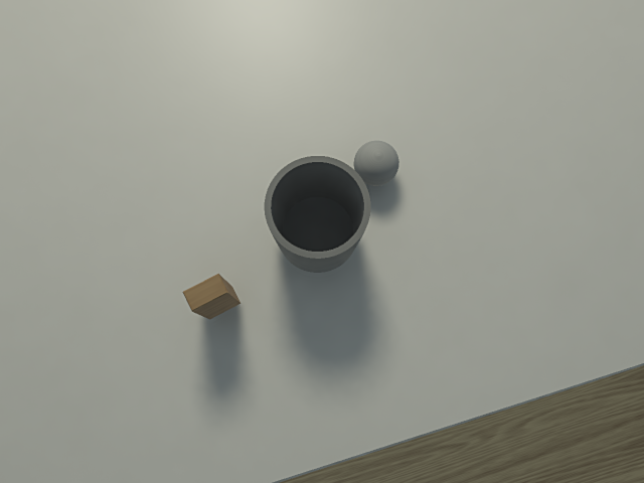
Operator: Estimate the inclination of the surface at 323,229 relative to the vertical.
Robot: 90°
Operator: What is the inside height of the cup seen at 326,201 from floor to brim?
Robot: 3 inches
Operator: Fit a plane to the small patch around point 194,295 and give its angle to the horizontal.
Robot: 0°
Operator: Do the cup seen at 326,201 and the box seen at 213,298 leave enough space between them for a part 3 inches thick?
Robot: no
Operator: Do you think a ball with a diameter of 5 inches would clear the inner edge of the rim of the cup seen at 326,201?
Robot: no
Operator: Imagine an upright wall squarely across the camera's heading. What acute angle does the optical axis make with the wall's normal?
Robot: 78°
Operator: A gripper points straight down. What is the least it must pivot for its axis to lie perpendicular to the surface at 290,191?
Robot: 87°
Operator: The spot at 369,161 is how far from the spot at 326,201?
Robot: 2 inches
